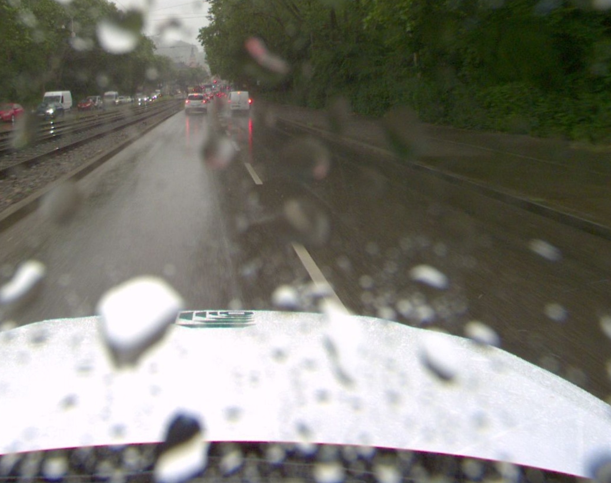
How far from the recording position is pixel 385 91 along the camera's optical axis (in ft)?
91.2

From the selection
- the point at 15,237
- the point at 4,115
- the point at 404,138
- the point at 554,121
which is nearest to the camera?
the point at 15,237

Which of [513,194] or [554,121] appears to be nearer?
[513,194]

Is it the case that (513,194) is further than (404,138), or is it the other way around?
(404,138)

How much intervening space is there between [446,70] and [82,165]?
46.6ft

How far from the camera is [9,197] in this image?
743 centimetres

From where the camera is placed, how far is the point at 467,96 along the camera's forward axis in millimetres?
19079

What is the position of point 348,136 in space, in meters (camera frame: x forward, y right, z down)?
(17.54, 1.23, -3.10)

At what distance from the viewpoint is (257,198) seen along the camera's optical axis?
27.3 feet

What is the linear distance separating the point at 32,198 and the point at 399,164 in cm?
730

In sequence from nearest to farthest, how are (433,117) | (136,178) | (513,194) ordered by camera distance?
(513,194)
(136,178)
(433,117)

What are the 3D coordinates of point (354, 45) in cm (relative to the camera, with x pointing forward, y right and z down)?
(3216, 276, -1093)

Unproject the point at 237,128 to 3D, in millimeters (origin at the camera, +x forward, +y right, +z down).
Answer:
(40420, -4927, -7818)

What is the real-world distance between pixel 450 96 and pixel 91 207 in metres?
16.1

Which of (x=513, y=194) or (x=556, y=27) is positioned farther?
(x=556, y=27)

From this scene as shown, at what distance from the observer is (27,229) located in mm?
6387

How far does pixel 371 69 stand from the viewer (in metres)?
30.6

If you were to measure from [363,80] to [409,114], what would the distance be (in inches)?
341

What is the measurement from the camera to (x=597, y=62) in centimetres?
1378

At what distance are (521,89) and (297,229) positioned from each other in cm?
1132

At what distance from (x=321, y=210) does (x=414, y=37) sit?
16.2m

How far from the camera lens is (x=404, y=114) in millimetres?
25272

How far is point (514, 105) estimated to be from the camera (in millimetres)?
16682
